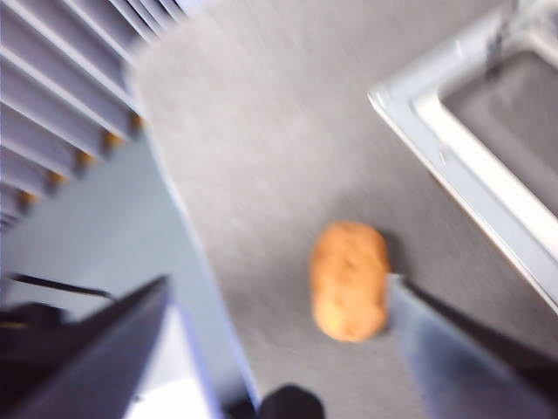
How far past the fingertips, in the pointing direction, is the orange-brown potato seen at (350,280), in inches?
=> ~5.2 inches.
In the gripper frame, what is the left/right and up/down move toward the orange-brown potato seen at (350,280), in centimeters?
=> 4.7 centimeters to the right and 8.0 centimeters down.
